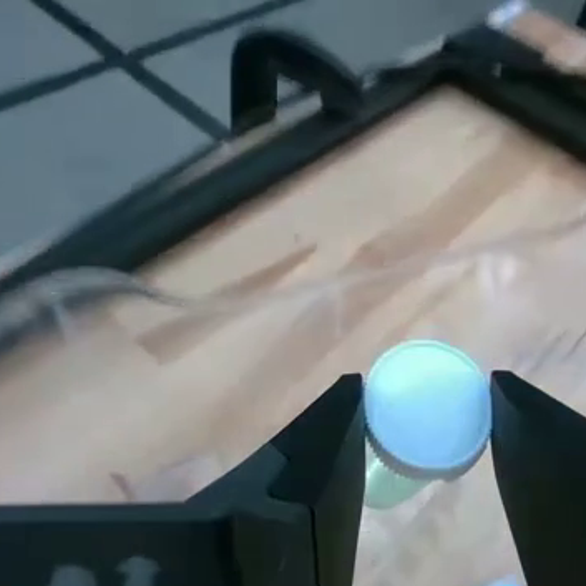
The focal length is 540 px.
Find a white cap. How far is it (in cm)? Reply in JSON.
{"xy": [424, 407], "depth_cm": 10.5}
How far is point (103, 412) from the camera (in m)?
0.219
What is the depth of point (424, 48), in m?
0.410
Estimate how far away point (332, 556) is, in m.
0.071
